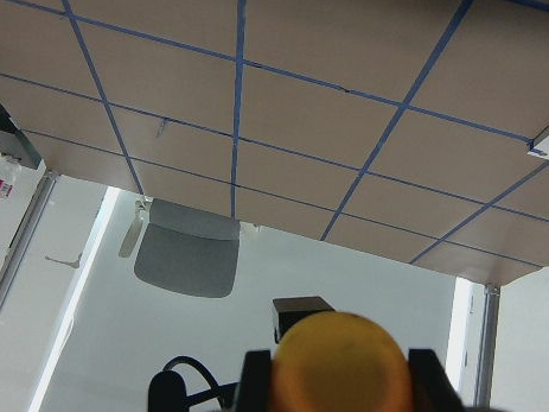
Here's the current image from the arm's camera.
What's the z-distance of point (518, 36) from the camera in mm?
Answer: 585
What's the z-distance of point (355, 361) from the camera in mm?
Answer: 150
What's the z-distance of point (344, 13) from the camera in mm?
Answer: 623
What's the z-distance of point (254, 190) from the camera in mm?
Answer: 1216
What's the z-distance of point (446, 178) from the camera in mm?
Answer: 946
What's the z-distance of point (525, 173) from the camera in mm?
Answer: 862
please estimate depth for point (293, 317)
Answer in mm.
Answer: 265
